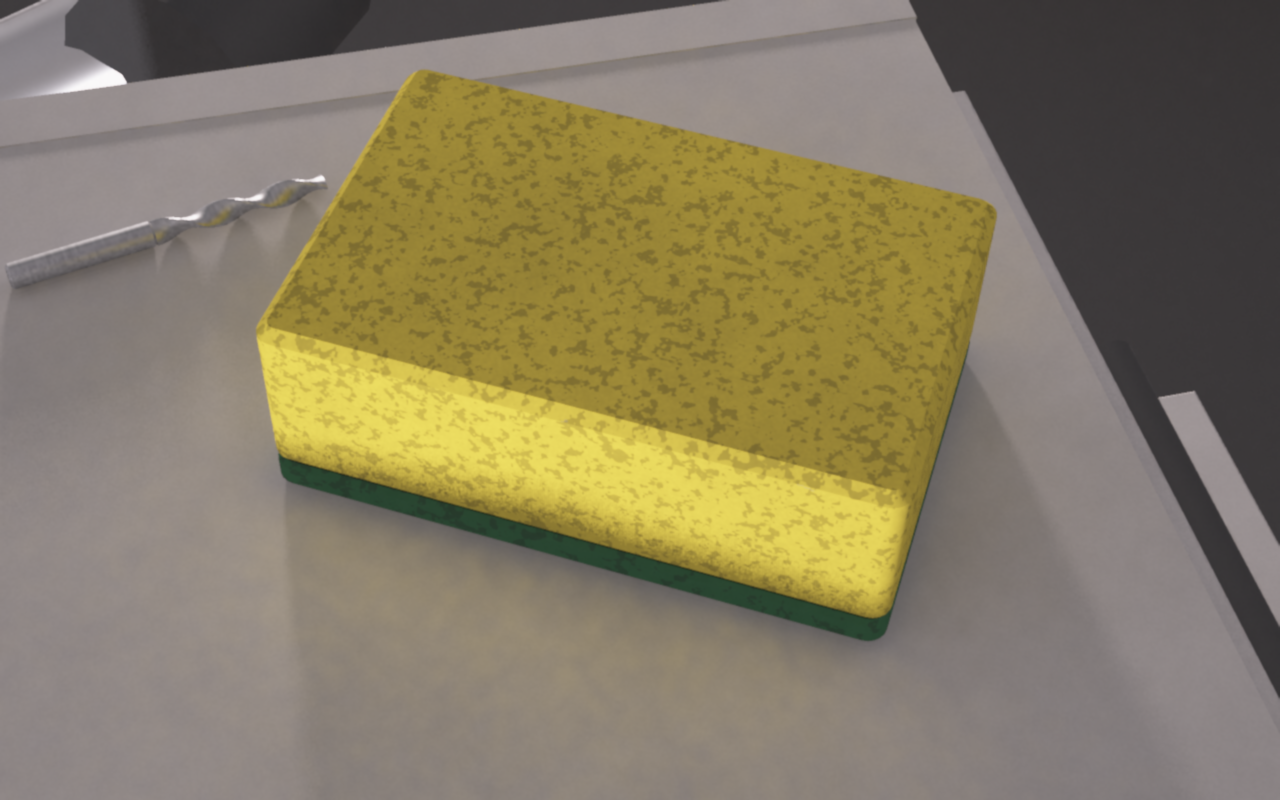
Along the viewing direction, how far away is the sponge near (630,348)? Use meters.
Approximately 0.337 m.
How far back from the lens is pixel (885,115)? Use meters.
That's 0.435 m.
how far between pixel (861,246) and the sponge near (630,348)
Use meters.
It comes to 0.047 m.
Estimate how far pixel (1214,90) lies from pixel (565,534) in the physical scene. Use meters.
I'd say 2.098 m.
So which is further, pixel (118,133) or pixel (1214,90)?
Looks like pixel (1214,90).
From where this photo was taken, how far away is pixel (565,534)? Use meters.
Pixel (565,534) sits about 0.352 m away.
